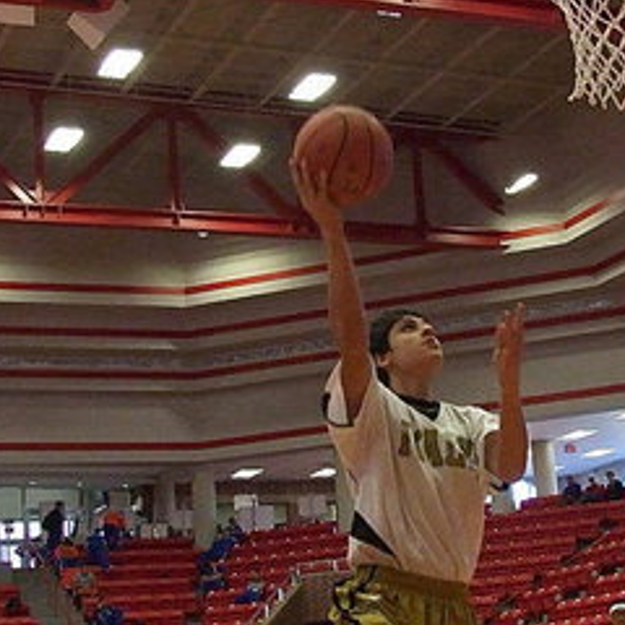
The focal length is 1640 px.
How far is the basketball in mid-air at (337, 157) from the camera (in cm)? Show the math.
Edges: (344, 104), (344, 210)
Physical size ≈ 24.5 cm
Size in pixels = 210 - 104 = 106 px
Depth = focal length · physical size / size in pixels = 1640 · 24.5 / 106 = 379.1 cm
